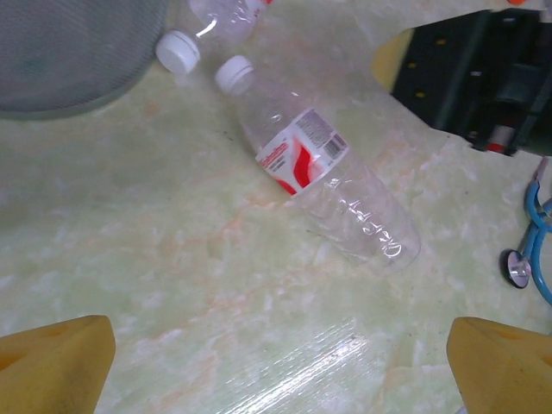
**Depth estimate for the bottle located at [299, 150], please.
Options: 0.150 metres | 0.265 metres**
0.265 metres

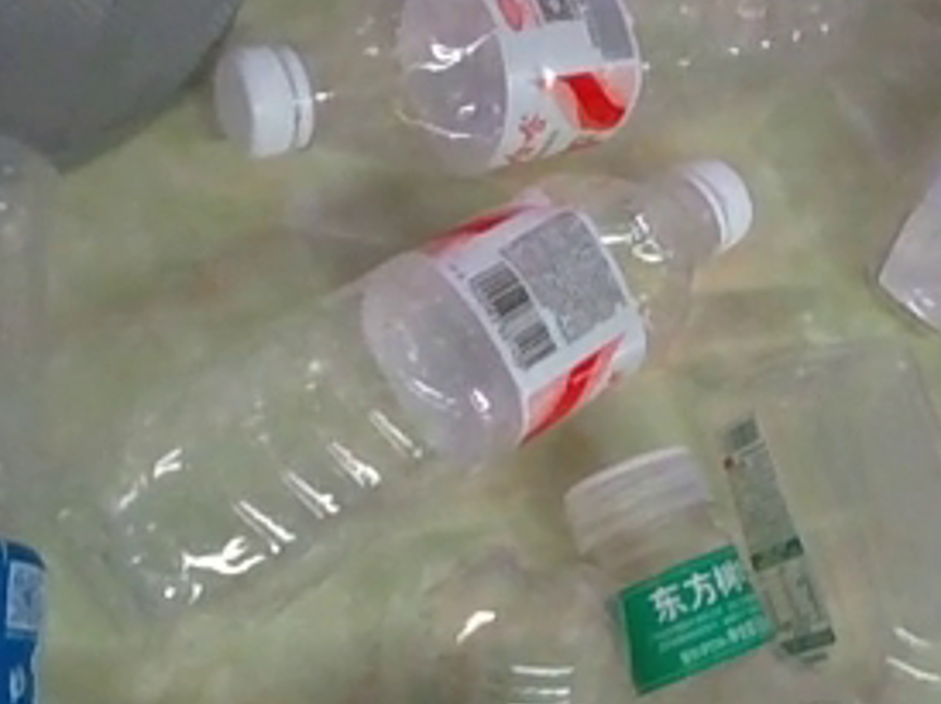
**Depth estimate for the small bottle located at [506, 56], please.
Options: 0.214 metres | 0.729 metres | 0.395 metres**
0.395 metres

